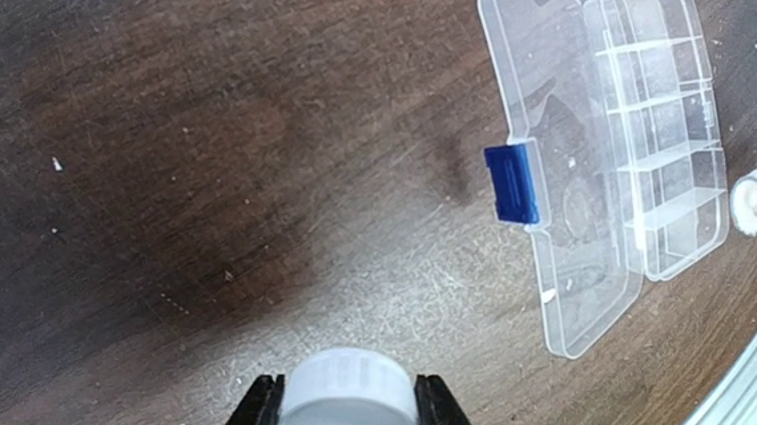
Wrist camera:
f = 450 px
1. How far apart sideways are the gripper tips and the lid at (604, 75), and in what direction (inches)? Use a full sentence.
Lining my fingers up with the lid at (604, 75) takes a sideways move of 4.1 inches to the right.
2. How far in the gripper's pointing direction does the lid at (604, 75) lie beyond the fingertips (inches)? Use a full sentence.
The along-axis distance from the fingertips to the lid at (604, 75) works out to 3.8 inches.
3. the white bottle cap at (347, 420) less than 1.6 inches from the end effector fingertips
Yes.
